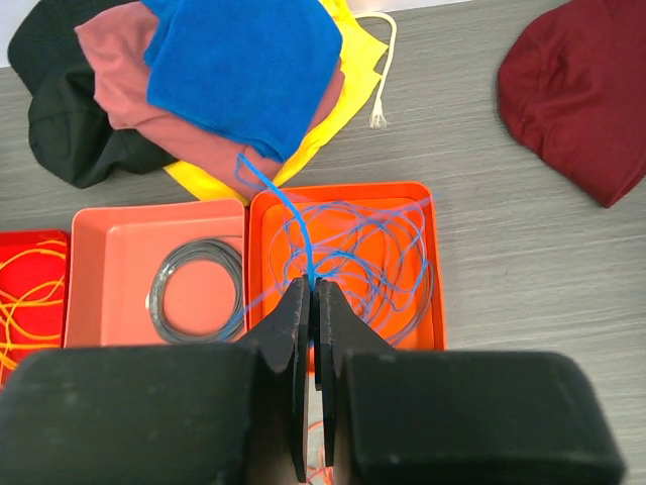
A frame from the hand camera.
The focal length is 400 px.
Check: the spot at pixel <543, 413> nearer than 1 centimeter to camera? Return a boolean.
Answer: false
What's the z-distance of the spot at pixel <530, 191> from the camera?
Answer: 0.440 meters
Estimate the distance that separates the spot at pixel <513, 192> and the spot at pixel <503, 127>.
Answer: 0.079 meters
